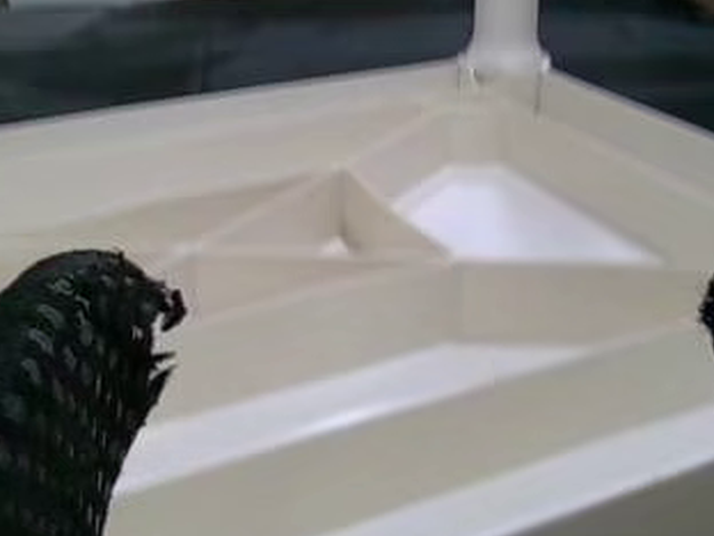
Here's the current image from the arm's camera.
From the viewpoint of this shot, is the surface at (110, 379) under 14 cm away? Reply YES or NO.
YES.
10 cm: is the surface at (3, 342) farther than that from the camera? Reply YES or NO.
NO.
Which object has the greater depth, the surface at (310, 266) or the surface at (548, 120)?
surface at (548, 120)
Does the gap between the lens and the surface at (5, 415) exceed 10 cm? Reply YES or NO.
NO.
